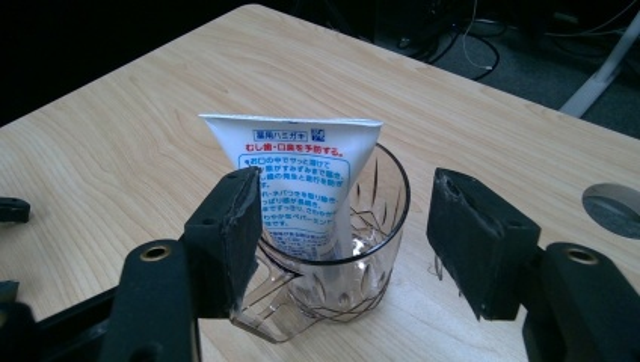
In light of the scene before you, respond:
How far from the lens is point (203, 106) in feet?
1.218

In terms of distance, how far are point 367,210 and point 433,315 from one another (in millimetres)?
79

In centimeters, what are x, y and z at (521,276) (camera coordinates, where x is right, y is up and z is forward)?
(4.4, -2.1, 7.1)

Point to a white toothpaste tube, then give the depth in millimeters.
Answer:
(298, 181), 120 millimeters

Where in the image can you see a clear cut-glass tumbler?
[355,264]

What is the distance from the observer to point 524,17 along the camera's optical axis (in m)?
1.289

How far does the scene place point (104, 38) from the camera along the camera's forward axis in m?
0.596

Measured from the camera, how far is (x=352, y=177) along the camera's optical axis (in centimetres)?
11.3

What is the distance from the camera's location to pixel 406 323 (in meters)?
0.206

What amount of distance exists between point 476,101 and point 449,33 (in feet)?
4.896

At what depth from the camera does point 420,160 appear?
289 mm

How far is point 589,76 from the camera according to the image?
130.5cm

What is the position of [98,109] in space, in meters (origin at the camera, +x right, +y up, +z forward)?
(-0.264, 0.085, 0.390)

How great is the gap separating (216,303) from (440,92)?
333 mm

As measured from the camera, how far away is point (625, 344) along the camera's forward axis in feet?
0.155

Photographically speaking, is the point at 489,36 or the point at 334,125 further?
the point at 489,36

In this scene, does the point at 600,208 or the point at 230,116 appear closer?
the point at 230,116

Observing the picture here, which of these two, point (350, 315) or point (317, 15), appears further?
point (317, 15)

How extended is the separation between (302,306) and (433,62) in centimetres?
150.1
